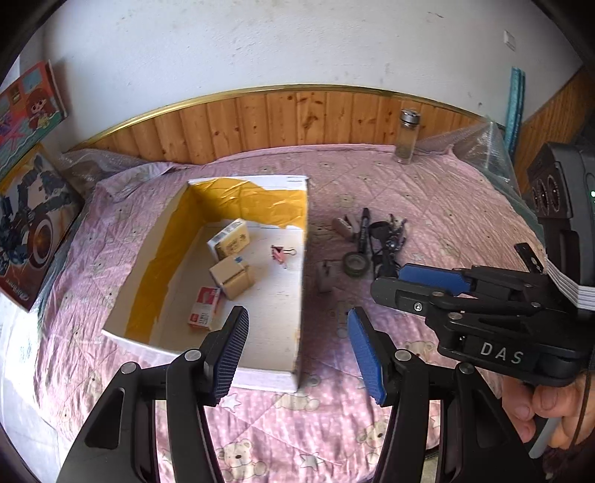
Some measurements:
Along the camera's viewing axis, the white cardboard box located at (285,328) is 31.5 cm out.
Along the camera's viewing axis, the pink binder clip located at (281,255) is 39.6 cm out.
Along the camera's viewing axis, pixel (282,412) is 23.2 cm out.
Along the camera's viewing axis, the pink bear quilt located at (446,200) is 52.9 cm out.
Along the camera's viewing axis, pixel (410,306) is 12.6 cm out.
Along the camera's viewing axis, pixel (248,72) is 50.1 cm out.
